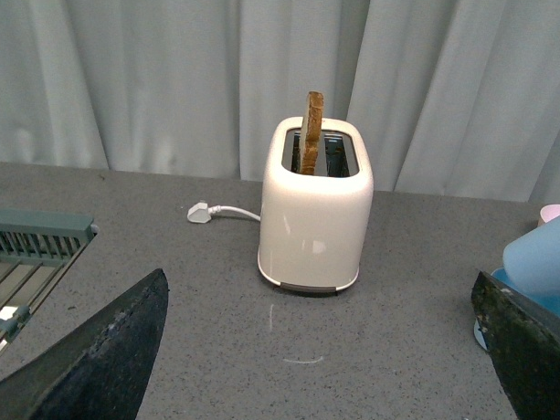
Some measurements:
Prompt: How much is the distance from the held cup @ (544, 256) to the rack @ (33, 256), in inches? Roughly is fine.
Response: 28 in.

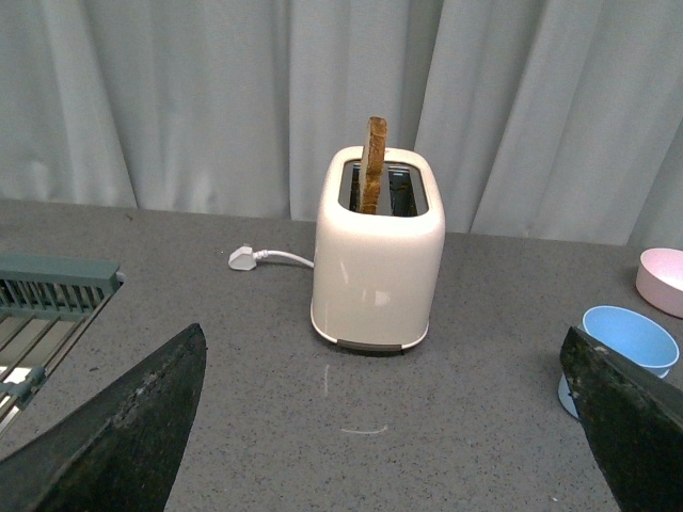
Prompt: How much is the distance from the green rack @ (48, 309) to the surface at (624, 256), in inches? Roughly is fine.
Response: 35 in.

